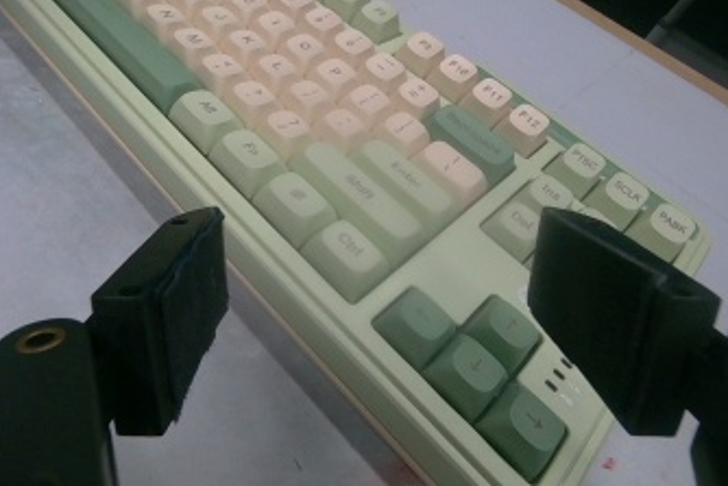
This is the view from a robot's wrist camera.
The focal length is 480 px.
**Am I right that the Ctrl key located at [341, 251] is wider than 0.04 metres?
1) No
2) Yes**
1)

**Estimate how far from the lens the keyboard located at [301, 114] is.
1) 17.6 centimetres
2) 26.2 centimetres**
1)

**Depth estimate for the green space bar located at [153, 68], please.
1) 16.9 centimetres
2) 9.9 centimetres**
1)

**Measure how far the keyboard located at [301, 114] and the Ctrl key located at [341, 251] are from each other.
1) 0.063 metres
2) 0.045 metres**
1)

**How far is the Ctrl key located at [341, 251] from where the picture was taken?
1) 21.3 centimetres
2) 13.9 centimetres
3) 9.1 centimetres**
2)

